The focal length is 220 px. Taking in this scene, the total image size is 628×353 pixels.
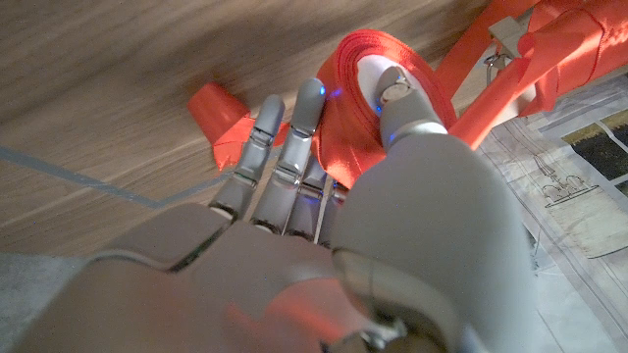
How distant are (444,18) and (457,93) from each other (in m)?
0.168

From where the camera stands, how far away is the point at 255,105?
25.5 centimetres

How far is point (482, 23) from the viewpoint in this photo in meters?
0.247

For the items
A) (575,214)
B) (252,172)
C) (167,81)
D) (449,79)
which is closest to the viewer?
(252,172)

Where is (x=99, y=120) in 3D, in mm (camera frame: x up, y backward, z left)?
(57, -211, 211)

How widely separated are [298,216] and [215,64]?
0.540 feet

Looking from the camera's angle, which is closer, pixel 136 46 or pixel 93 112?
pixel 136 46

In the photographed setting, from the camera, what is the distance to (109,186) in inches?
11.37

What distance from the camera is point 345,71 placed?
0.106 meters

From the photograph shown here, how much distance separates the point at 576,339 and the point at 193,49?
0.703 metres

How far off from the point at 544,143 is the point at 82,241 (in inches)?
38.41

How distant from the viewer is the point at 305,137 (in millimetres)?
118

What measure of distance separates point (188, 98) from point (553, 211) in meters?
0.690

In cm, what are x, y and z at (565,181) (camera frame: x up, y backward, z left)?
(0.5, -47.9, -54.4)

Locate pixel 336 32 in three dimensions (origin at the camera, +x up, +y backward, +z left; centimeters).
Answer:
(13.8, -21.4, -1.8)

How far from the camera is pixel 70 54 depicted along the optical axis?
0.162m

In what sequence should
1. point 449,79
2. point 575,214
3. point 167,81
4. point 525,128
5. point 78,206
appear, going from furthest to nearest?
point 525,128, point 575,214, point 78,206, point 449,79, point 167,81

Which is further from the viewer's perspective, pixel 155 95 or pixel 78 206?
pixel 78 206

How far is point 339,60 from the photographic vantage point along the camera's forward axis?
10.7 centimetres

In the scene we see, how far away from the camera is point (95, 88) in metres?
0.186

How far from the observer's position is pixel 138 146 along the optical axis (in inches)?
9.86

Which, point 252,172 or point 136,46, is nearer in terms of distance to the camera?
point 252,172

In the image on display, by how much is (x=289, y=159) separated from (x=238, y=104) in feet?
0.481
